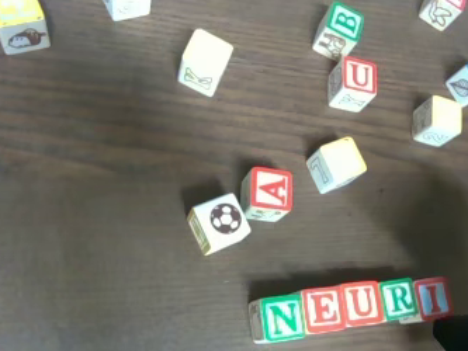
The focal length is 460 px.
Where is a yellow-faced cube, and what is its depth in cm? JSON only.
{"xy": [437, 113], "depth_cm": 38.6}
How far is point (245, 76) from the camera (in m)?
0.367
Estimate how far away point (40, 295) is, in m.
0.285
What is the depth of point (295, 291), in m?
0.341
